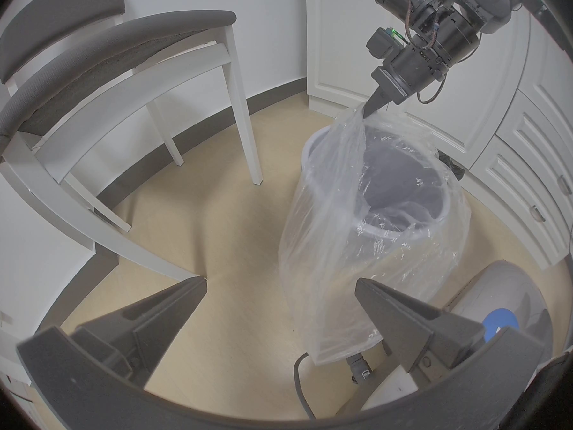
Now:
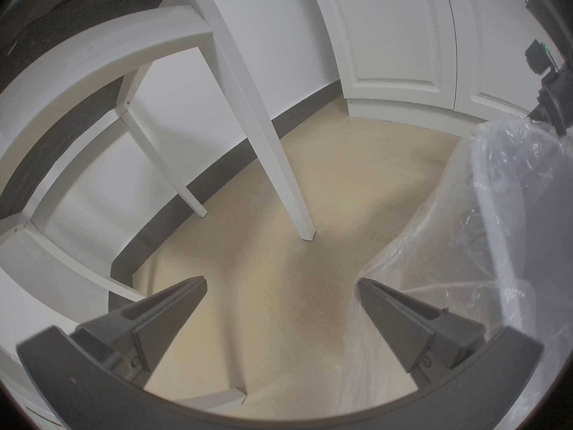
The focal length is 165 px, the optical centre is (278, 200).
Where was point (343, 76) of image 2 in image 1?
[309, 78]
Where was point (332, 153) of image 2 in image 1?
[286, 134]
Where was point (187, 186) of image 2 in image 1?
[173, 138]
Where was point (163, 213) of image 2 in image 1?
[147, 158]
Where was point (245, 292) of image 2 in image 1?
[212, 213]
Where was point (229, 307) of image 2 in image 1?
[199, 223]
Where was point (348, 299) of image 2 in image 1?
[276, 217]
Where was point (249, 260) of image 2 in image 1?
[216, 194]
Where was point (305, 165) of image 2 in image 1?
[265, 139]
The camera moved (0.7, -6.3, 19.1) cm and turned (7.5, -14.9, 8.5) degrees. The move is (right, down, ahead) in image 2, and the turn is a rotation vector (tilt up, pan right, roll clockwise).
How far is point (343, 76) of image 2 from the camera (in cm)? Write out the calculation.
In image 1: (309, 78)
Lens distortion: too large to triangulate
Depth by eye ≈ 50.3 cm
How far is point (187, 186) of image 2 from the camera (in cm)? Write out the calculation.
In image 1: (173, 138)
Lens distortion: too large to triangulate
Depth by eye ≈ 51.6 cm
